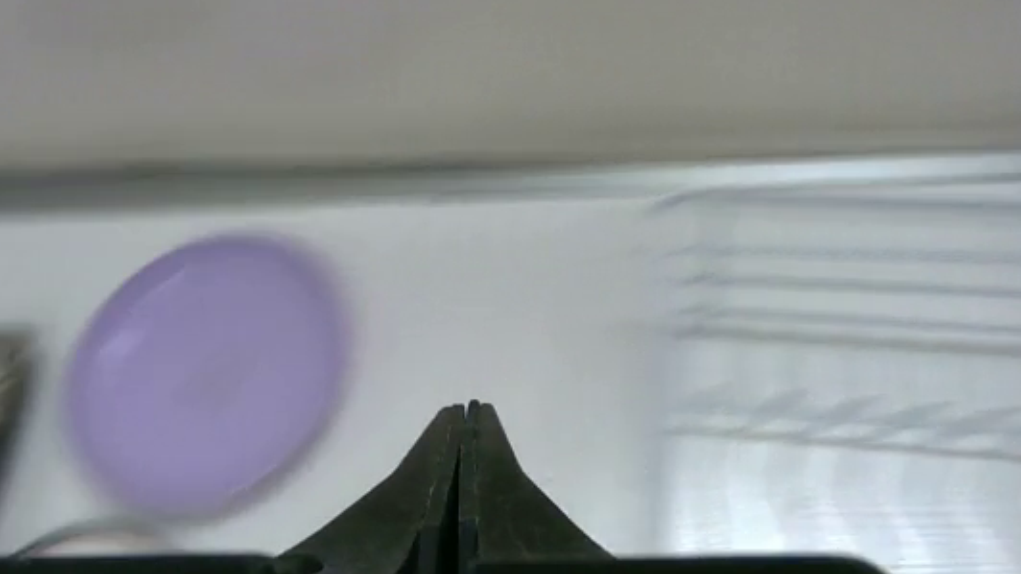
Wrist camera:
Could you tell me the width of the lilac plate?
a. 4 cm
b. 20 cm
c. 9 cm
b
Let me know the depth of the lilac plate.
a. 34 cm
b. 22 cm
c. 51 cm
c
